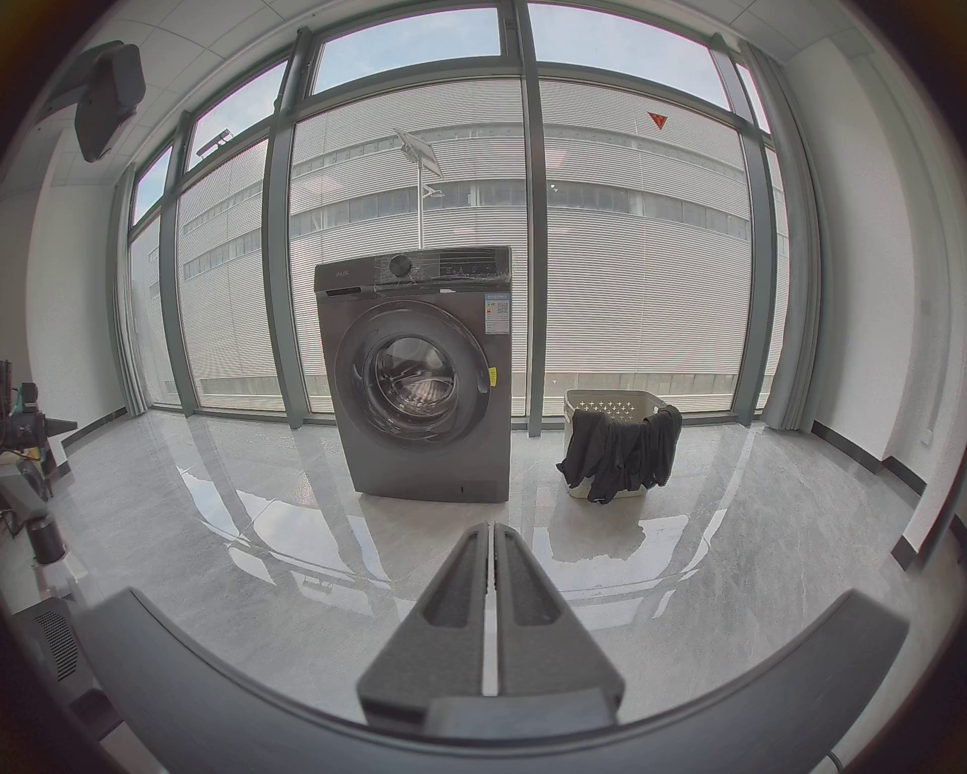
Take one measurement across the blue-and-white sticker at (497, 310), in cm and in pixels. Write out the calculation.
Physical size ≈ 10.7 cm
Edge pixels: (497, 293), (498, 334)
Apparent size = √((498 − 497)² + (334 − 293)²) = 41 px
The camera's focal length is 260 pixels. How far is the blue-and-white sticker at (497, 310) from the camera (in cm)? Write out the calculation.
Distance from the camera = focal length × physical size / apparent size = 260 × 10.7 / 41 = 67.9 cm
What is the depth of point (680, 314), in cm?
124.8
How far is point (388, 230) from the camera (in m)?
1.191
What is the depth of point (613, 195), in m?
1.066
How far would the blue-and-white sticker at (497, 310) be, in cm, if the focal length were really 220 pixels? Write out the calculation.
Distance from the camera = focal length × physical size / apparent size = 220 × 10.7 / 41 = 57.4 cm
